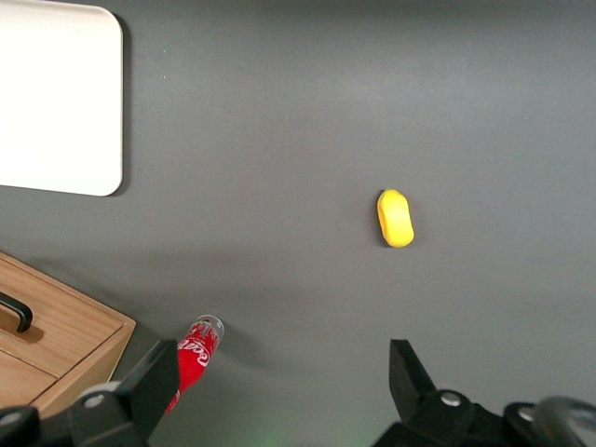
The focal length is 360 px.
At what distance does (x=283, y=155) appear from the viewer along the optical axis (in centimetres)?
53.6

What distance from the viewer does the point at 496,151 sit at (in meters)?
0.53

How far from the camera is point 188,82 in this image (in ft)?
1.70

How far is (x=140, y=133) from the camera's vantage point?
0.54 meters

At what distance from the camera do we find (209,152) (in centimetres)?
53.8

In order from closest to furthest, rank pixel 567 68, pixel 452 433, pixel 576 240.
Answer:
1. pixel 452 433
2. pixel 567 68
3. pixel 576 240

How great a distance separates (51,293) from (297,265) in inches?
15.12

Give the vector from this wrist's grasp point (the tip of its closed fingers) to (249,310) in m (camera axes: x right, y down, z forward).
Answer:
(-0.078, 0.089, 0.434)

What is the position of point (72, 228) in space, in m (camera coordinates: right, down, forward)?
(-0.369, 0.008, 0.569)

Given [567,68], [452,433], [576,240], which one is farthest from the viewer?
[576,240]

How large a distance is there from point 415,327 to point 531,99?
1.263ft

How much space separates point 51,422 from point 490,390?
26.83 inches

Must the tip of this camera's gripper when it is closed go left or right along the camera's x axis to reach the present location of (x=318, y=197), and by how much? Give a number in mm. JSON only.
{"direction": "right", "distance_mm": 33}

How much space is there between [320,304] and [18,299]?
44.3 centimetres

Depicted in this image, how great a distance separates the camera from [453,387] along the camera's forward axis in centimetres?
60.8

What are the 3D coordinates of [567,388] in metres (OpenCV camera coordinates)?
(0.449, 0.280, 0.602)

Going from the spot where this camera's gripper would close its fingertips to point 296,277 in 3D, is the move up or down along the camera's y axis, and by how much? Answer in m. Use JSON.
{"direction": "down", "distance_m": 0.033}

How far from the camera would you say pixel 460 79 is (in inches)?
20.00

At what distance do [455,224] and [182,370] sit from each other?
0.45 m

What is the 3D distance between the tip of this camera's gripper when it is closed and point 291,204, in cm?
40.5

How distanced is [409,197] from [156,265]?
413 mm

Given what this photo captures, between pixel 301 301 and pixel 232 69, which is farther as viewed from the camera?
pixel 301 301

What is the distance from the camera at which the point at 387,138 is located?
52.7 cm

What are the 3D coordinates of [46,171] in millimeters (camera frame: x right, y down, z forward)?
(-396, -81, 550)

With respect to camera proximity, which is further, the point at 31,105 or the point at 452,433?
the point at 31,105

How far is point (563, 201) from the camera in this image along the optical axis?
53.8 centimetres
